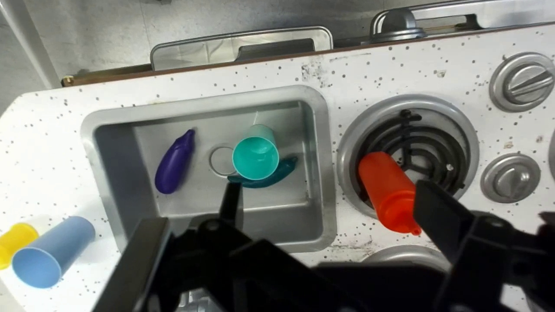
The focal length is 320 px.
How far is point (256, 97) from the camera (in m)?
0.303
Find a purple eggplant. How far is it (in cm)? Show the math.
Position in the image: (172, 167)
Opposite edges: (161, 192), (192, 129)
Size in pixels = √((192 - 161)² + (192 - 129)²) = 70 px
Physical size ≈ 8.8 cm
Depth = focal length · physical size / size in pixels = 320 · 8.8 / 70 = 40.2 cm
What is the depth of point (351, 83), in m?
0.296
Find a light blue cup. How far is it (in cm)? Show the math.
Position in the image: (41, 261)
Opposite edges: (43, 234), (67, 269)
Size in pixels = √((67 - 43)² + (269 - 234)²) = 42 px
Physical size ≈ 4.5 cm
Depth = focal length · physical size / size in pixels = 320 · 4.5 / 42 = 34.3 cm
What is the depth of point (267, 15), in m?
0.817
